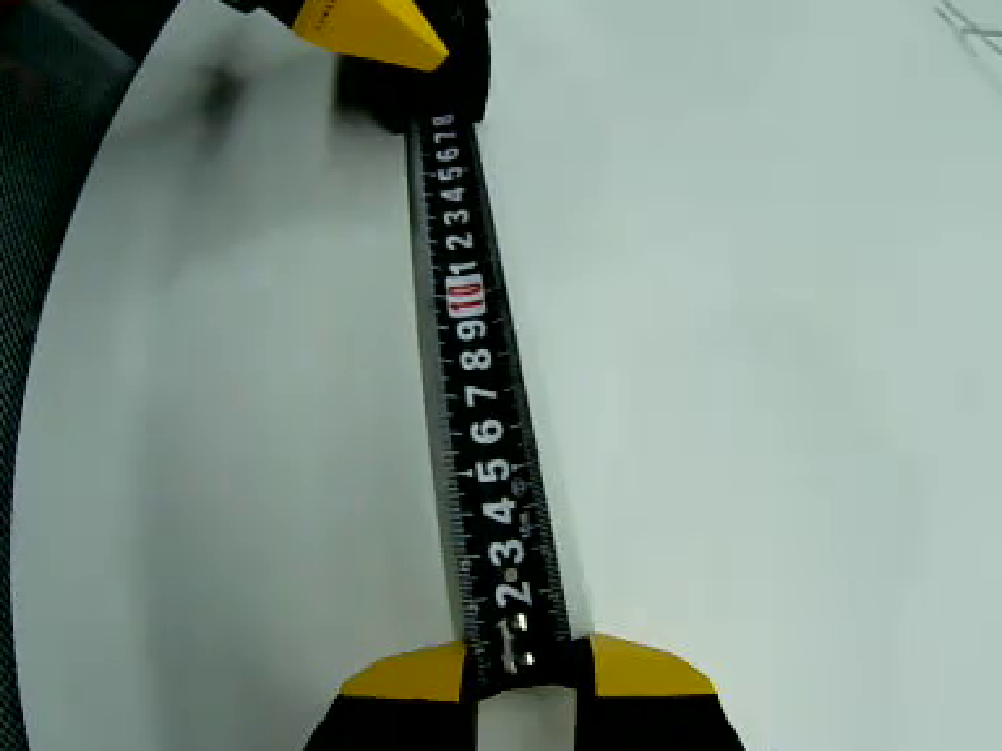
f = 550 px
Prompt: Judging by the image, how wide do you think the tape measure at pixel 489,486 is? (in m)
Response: about 0.025 meters

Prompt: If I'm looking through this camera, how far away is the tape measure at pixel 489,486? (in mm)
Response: about 124 millimeters

